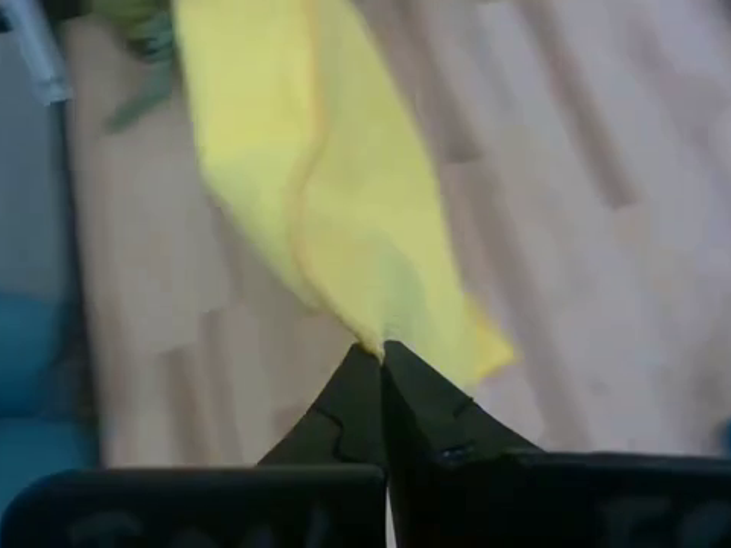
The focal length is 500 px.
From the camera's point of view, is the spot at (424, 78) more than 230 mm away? yes
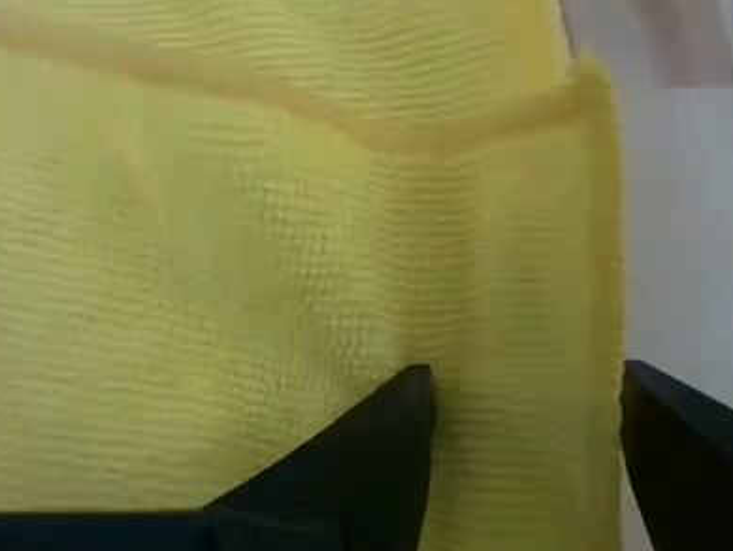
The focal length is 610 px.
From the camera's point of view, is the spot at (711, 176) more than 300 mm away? no
